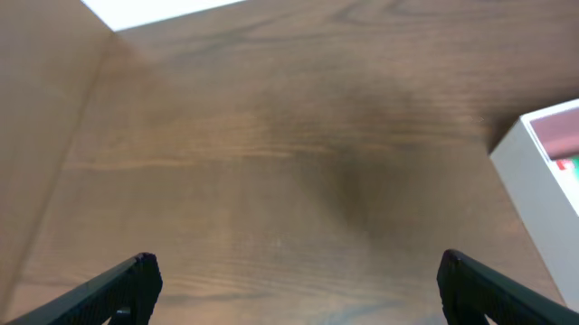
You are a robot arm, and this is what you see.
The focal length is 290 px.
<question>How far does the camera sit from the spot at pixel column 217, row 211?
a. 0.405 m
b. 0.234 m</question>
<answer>a</answer>
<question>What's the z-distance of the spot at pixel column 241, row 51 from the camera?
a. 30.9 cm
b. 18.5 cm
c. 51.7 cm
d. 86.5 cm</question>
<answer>c</answer>
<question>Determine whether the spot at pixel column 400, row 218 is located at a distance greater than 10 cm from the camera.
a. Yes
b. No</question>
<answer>a</answer>
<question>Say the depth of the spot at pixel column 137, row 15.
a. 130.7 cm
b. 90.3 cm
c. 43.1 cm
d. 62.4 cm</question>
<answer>d</answer>
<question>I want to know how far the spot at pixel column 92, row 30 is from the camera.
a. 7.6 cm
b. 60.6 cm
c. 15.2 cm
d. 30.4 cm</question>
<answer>b</answer>
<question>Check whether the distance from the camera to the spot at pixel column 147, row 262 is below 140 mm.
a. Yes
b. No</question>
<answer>a</answer>
